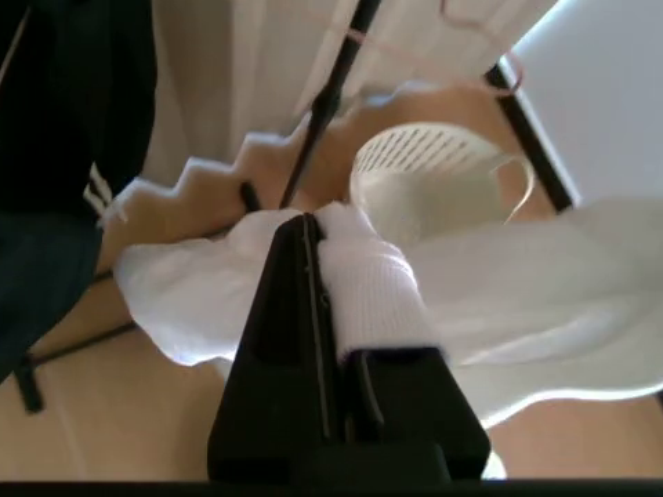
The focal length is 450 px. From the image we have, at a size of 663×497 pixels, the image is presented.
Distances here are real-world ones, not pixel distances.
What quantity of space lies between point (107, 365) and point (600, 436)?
152.1 centimetres

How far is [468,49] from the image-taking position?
4.730 ft

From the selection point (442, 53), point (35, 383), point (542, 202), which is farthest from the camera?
point (542, 202)

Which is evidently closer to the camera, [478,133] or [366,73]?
[366,73]

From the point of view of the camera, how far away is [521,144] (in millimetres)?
1692

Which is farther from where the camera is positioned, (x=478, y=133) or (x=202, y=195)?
(x=478, y=133)

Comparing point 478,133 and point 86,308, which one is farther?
point 478,133

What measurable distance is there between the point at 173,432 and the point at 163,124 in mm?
830

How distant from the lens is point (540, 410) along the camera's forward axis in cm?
146.8

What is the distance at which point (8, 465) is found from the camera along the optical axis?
1101 mm

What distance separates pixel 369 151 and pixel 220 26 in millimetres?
543

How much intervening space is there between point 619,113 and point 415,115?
0.60 m

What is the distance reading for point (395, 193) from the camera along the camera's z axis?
4.942 feet

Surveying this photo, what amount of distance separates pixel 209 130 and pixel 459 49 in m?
0.80

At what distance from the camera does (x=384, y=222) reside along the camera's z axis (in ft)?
4.80

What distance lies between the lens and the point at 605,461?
148.2 centimetres

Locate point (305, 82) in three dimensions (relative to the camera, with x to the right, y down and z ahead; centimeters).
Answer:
(-6.9, -43.3, 117.6)

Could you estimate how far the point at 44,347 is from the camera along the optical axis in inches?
46.63

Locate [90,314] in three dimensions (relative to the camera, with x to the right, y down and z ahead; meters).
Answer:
(-0.692, 0.189, 1.233)

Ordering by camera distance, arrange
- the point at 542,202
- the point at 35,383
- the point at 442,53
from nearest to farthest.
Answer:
1. the point at 35,383
2. the point at 442,53
3. the point at 542,202

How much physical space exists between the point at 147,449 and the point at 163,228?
0.63 metres

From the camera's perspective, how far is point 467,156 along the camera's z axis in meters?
1.32

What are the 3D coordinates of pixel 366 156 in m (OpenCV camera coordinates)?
(0.094, -0.254, 1.272)
